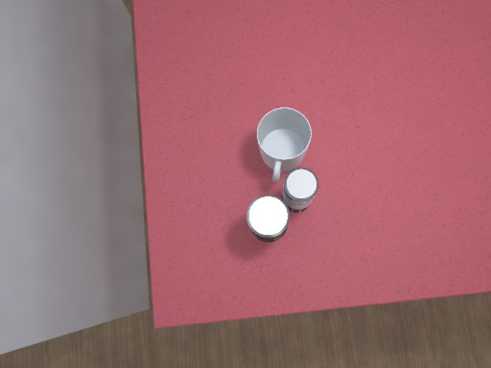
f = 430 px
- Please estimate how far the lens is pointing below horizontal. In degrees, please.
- 78°.
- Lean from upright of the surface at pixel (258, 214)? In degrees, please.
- 90°.
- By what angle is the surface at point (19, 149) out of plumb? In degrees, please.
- 0°.
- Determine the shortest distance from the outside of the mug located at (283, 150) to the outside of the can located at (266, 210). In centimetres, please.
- 3.4 cm.
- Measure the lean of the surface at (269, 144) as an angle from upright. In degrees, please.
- 90°.
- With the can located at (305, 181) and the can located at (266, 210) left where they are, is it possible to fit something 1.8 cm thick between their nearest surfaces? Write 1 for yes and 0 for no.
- 0
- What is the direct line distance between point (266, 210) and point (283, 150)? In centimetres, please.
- 17.2 cm.
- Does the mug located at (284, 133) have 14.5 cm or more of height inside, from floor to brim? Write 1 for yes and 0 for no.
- 0
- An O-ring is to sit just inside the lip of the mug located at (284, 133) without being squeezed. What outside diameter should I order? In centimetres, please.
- 8.6 cm.
